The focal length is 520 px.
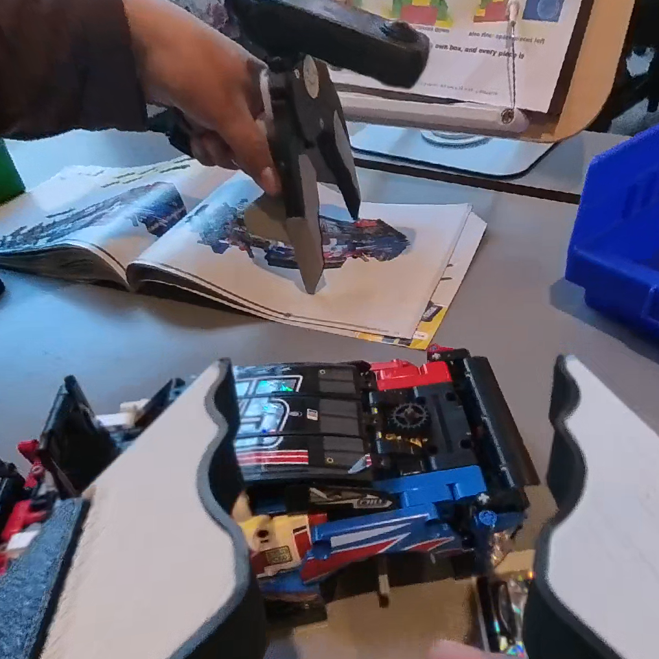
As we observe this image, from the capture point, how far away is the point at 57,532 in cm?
8.2

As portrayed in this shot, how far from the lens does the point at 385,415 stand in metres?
0.25

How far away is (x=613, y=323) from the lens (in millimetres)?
354

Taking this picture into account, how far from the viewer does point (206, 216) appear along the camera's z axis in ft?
1.62

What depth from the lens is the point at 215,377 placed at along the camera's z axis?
0.12m

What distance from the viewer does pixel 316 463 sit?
0.22 metres

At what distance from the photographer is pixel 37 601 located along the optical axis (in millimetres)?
70

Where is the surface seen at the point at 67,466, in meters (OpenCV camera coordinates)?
(-0.107, 0.060, 0.228)

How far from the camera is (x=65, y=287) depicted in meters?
0.50

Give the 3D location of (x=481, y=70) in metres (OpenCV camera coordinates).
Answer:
(0.140, -0.221, 0.493)

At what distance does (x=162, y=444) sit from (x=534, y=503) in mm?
217

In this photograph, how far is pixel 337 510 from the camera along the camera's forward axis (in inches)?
8.60

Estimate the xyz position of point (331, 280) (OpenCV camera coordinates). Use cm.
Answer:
(0.6, -3.5, 44.6)
